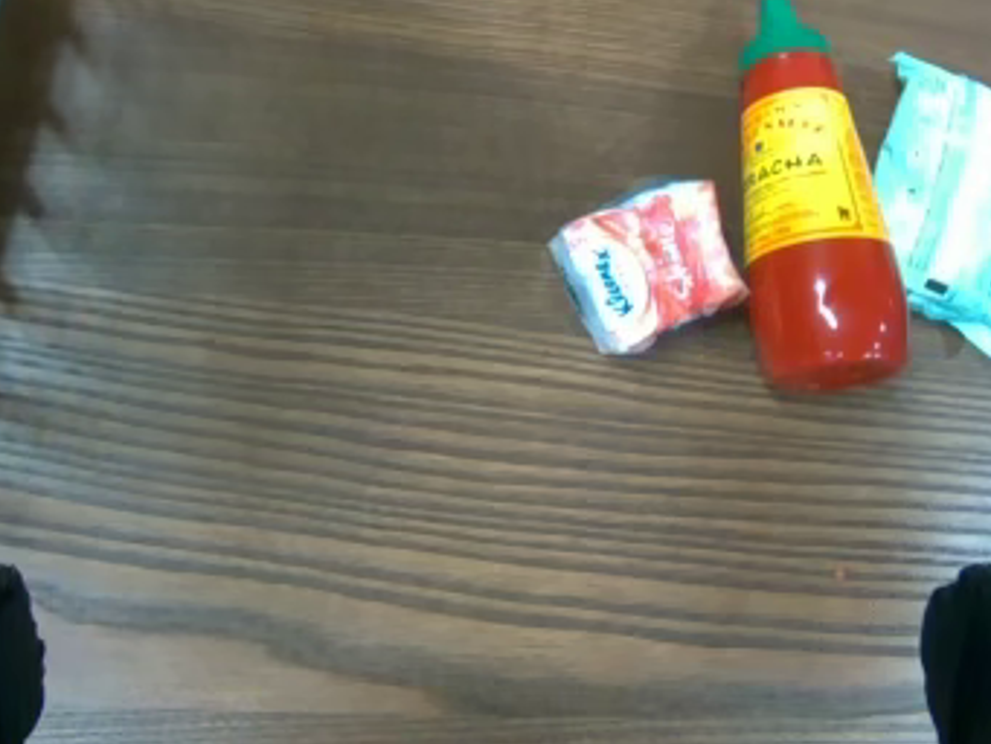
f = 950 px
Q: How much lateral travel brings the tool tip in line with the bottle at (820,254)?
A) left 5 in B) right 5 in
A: B
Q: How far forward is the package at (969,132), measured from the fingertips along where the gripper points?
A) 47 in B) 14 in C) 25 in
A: B
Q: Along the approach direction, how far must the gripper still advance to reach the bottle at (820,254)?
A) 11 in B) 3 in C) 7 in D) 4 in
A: A
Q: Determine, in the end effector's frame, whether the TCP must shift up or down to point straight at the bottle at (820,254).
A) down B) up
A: A
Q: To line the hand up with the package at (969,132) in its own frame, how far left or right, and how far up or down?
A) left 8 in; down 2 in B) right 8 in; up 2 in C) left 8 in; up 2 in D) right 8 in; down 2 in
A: D
